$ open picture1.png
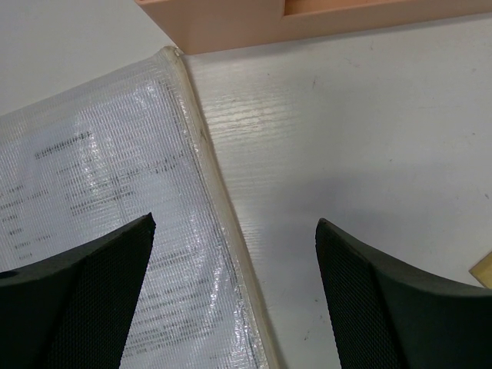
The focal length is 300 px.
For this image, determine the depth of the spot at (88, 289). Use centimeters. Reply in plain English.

Approximately 8.9 centimetres.

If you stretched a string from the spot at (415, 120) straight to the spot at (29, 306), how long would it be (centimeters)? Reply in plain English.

Just about 26.1 centimetres.

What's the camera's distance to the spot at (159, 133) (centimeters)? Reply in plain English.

25.4 centimetres.

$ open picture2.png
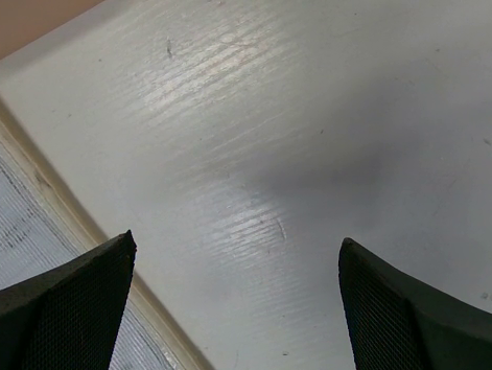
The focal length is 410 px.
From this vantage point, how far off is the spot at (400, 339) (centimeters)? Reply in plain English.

The depth is 8.5 centimetres.

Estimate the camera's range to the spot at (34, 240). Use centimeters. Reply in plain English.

Roughly 24.1 centimetres from the viewpoint.

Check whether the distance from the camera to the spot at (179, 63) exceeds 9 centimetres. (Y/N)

Y

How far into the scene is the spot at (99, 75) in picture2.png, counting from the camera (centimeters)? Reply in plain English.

About 21.7 centimetres from the camera.

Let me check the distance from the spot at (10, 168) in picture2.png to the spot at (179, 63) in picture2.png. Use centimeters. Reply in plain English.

Approximately 11.2 centimetres.

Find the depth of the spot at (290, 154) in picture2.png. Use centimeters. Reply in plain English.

Somewhere near 21.2 centimetres.

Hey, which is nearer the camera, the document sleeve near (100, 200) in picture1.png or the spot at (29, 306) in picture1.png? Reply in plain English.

The nearer one is the spot at (29, 306) in picture1.png.

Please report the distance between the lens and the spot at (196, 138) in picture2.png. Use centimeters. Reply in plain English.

Roughly 21.7 centimetres.

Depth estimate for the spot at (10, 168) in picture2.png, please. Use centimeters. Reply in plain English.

It's about 22.9 centimetres away.

